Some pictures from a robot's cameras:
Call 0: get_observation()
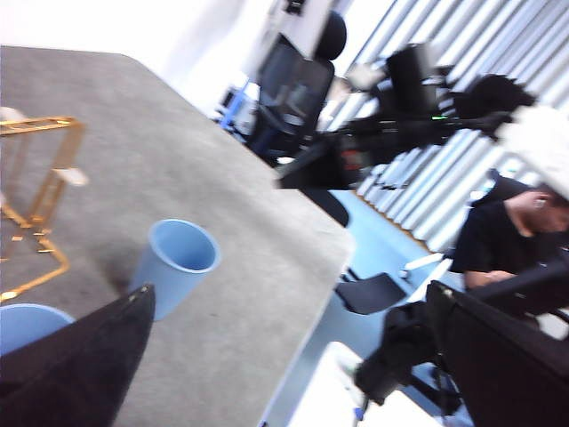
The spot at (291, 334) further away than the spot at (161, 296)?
yes
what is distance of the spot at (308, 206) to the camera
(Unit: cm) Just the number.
98.4
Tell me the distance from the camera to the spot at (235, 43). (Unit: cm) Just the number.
145.9
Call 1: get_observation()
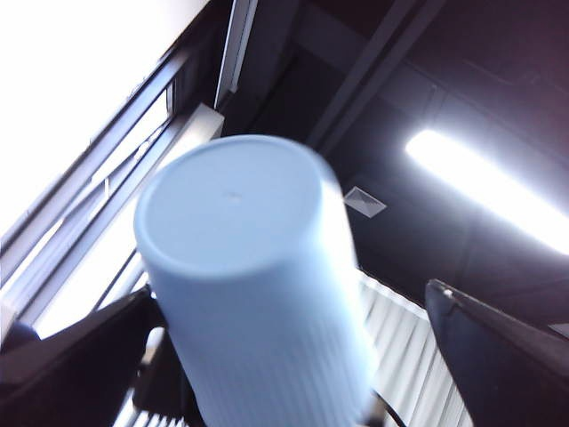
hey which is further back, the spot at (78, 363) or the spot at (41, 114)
spot at (41, 114)
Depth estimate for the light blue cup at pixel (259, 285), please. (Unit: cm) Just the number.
9.1
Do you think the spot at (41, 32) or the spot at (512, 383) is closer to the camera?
spot at (512, 383)
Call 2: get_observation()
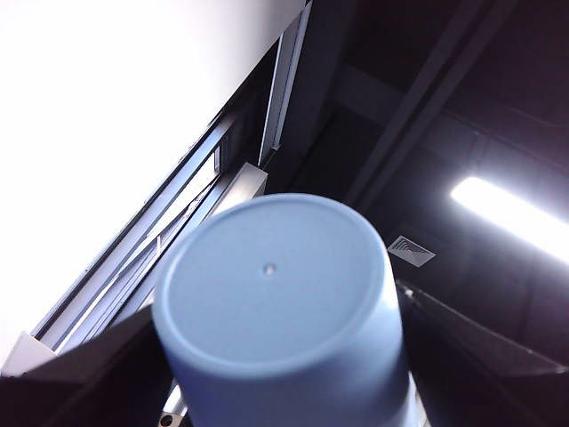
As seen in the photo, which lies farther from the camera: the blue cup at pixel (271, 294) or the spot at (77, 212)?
spot at (77, 212)
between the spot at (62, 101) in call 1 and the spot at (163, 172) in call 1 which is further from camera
spot at (62, 101) in call 1
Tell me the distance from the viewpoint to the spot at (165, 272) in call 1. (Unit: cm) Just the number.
9.3
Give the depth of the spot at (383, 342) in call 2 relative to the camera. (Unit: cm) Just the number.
9.0
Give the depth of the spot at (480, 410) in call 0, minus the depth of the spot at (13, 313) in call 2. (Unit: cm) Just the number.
-112.3
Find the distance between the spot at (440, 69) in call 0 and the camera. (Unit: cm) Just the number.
40.9
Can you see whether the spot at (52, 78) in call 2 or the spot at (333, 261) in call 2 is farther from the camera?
spot at (52, 78) in call 2
